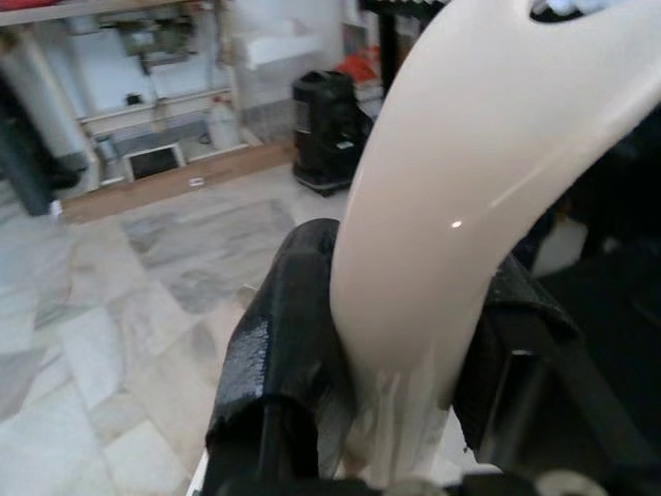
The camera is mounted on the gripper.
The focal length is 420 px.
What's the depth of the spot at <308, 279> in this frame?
63 millimeters or so.
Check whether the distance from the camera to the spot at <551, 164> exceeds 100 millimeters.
No
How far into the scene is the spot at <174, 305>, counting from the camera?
1186 millimeters.
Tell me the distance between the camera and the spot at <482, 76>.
The spot at <482, 76> sits about 61 millimeters away.
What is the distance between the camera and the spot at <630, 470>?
I'd say 60 millimeters.
